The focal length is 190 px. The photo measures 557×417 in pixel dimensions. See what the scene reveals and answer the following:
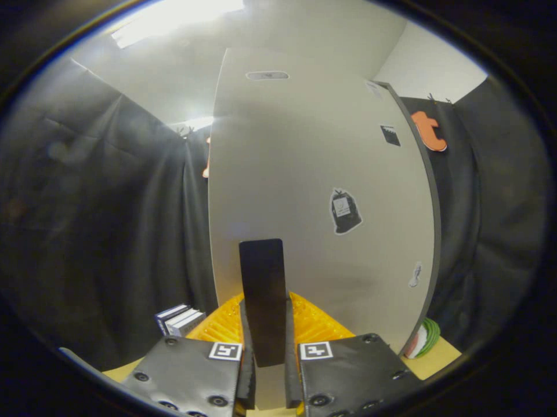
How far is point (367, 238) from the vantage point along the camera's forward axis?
0.178 metres

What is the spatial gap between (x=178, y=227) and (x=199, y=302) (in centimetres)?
49.1

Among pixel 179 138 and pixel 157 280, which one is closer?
pixel 157 280

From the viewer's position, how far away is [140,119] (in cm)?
62.2

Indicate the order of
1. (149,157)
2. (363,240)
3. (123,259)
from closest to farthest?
(363,240) → (123,259) → (149,157)

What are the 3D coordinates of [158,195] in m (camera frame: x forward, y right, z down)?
(0.791, -0.583, -0.079)

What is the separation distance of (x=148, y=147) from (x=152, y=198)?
0.286 meters

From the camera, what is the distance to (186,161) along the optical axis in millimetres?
1009

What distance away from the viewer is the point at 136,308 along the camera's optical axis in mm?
505

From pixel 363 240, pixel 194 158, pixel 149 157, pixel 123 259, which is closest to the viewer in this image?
pixel 363 240

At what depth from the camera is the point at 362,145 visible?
7.59 inches

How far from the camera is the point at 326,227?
168 millimetres

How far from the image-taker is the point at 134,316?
0.477m

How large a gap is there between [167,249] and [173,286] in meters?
0.223

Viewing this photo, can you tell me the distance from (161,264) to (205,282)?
0.269 m

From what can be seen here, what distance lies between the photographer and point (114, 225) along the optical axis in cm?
51.8

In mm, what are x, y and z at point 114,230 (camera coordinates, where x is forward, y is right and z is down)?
(516, -619, 86)

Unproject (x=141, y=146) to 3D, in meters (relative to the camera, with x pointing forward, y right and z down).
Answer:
(0.666, -0.628, -0.337)

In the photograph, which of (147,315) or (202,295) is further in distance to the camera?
(202,295)

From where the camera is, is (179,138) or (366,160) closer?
(366,160)

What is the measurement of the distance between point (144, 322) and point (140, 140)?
93.5cm

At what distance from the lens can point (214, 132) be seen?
6.06 inches

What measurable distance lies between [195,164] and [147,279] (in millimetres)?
751
